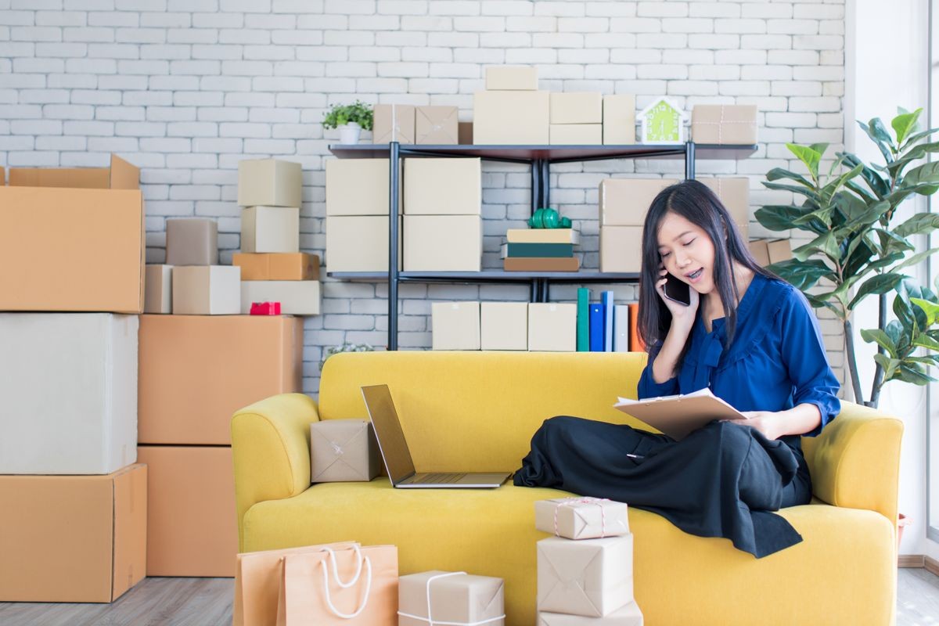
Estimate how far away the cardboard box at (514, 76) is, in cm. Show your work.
Edge pixels: (484, 78), (538, 78)
True size ≈ 22.7 cm
Size in pixels = 538 − 484 = 54 px
Focal length ≈ 890 px
Depth = focal length × true size / size in pixels = 890 × 22.7 / 54 = 374.1 cm
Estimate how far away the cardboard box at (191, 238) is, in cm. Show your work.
Edge pixels: (165, 241), (218, 241)
True size ≈ 22.4 cm
Size in pixels = 218 − 165 = 53 px
Depth = focal length × true size / size in pixels = 890 × 22.4 / 53 = 376.2 cm
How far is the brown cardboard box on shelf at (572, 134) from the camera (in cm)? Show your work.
Edge pixels: (549, 134), (602, 134)
True size ≈ 22.6 cm
Size in pixels = 602 − 549 = 53 px
Depth = focal length × true size / size in pixels = 890 × 22.6 / 53 = 379.5 cm
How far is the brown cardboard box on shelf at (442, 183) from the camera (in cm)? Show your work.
Edge pixels: (403, 186), (481, 186)
True size ≈ 33.3 cm
Size in pixels = 481 − 403 = 78 px
Depth = focal length × true size / size in pixels = 890 × 33.3 / 78 = 380.0 cm
